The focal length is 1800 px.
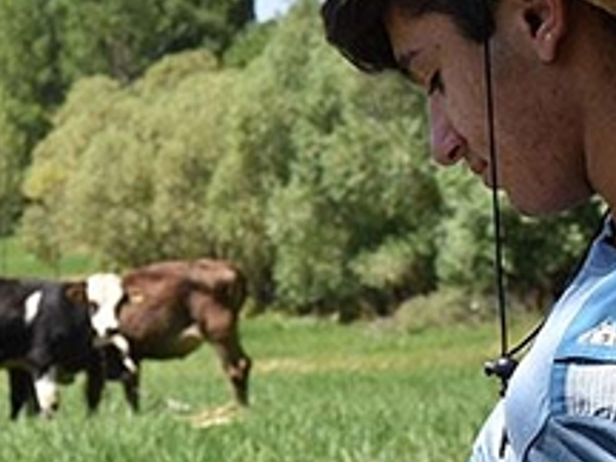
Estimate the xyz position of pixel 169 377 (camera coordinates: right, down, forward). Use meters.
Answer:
(-2.08, 2.22, 27.14)

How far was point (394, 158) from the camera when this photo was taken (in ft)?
164

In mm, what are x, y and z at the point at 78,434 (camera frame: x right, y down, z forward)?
(-1226, 1096, 9595)

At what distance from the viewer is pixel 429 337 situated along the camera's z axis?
41.7 metres

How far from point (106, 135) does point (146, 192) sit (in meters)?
4.69

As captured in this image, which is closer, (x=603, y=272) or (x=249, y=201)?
(x=603, y=272)

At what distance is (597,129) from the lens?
7.07ft

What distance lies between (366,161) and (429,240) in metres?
2.91

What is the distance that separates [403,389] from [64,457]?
9530 millimetres

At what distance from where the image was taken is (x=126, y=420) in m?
11.6

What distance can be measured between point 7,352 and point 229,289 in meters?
3.79

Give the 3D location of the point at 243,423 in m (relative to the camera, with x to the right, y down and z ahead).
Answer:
(-0.39, 1.17, 10.99)

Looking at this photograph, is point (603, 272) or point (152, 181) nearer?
point (603, 272)

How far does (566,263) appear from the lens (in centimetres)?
4366

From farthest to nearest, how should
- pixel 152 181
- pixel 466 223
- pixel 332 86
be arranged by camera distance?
1. pixel 152 181
2. pixel 332 86
3. pixel 466 223

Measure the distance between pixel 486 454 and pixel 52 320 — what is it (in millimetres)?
14929

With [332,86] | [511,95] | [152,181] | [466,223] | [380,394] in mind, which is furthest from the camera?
[152,181]

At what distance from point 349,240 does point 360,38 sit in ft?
168

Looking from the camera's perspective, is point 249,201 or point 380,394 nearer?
point 380,394

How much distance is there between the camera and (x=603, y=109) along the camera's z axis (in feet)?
7.04

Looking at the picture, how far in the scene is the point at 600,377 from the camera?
196cm

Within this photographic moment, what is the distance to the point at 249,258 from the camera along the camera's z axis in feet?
205

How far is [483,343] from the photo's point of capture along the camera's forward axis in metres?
38.7
